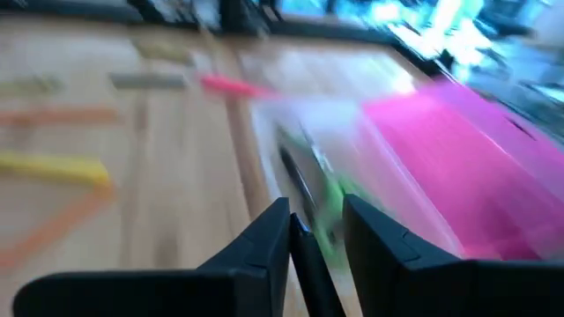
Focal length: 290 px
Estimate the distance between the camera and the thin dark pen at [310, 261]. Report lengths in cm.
8.5 centimeters

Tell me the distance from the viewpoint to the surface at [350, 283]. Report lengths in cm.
21.0 centimeters

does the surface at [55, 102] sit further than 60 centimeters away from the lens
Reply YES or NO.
NO

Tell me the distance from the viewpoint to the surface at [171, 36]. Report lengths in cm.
49.0 centimeters

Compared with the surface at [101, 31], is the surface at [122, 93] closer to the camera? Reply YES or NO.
YES

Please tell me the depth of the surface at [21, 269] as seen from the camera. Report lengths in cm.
18.3 centimeters

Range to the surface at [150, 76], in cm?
38.4 centimeters

